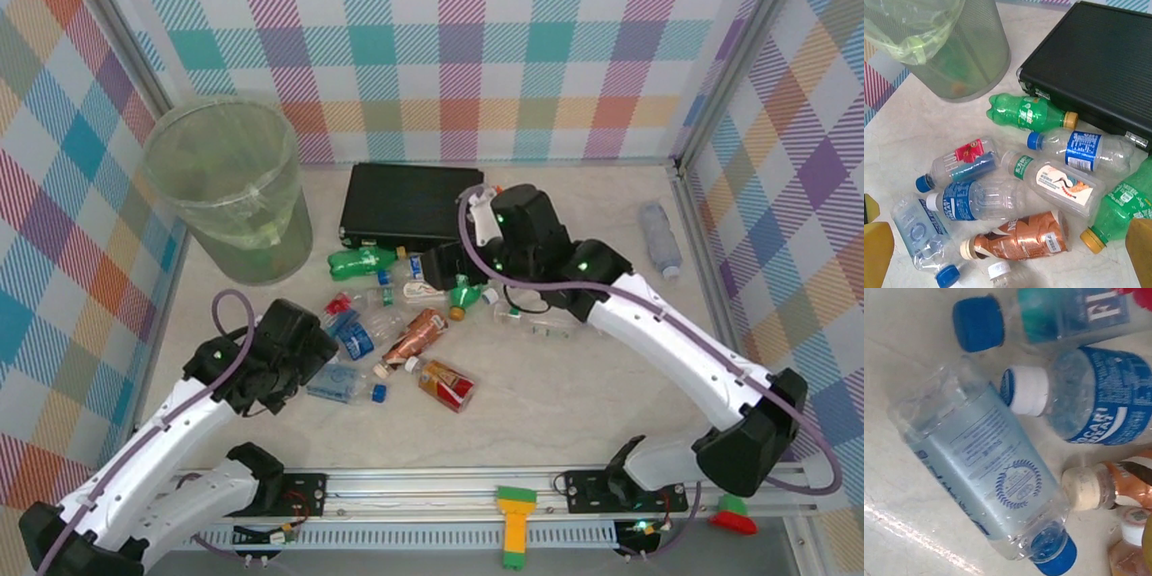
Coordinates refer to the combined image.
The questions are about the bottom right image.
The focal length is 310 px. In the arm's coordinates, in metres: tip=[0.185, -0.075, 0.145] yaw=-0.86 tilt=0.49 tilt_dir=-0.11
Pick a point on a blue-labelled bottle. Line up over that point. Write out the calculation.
Blue-labelled bottle: pixel (1099, 401)
Going straight down, the gripper lands at: (941, 466)
Error right in the image ≈ 0.089 m
Error up in the image ≈ 0.031 m
Image right, in the arm's axes = (cos(yaw), sin(yaw)) = (cos(-0.86), sin(-0.86)) = (0.652, -0.758)
Image up, in the arm's axes = (-sin(yaw), cos(yaw)) = (0.758, 0.652)
Move = error right × image right + error up × image up = 0.089 × (0.652, -0.758) + 0.031 × (0.758, 0.652) = (0.082, -0.047) m
Goal = tip + move = (0.185, -0.075) + (0.082, -0.047) = (0.267, -0.122) m
Distance to move = √(0.082² + (-0.047)²) = 0.095 m
Lined up to begin with (within 0.02 m)? 0.095 ≥ 0.02, so no
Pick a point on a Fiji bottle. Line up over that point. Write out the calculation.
Fiji bottle: pixel (1082, 295)
Going straight down, the gripper lands at: (941, 466)
Error right in the image ≈ 0.082 m
Error up in the image ≈ 0.090 m
Image right, in the arm's axes = (cos(yaw), sin(yaw)) = (cos(-0.86), sin(-0.86)) = (0.652, -0.758)
Image up, in the arm's axes = (-sin(yaw), cos(yaw)) = (0.758, 0.652)
Move = error right × image right + error up × image up = 0.082 × (0.652, -0.758) + 0.090 × (0.758, 0.652) = (0.122, -0.003) m
Goal = tip + move = (0.185, -0.075) + (0.122, -0.003) = (0.307, -0.078) m
Distance to move = √(0.122² + (-0.003)²) = 0.122 m
Lined up to begin with (within 0.02 m)? 0.122 ≥ 0.02, so no
